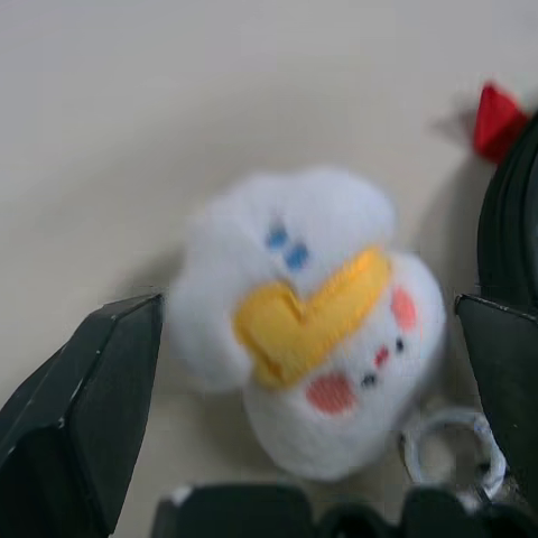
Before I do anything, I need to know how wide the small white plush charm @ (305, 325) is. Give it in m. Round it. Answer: I'd put it at 0.07 metres.
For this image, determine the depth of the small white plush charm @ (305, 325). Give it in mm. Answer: Somewhere near 94 millimetres.
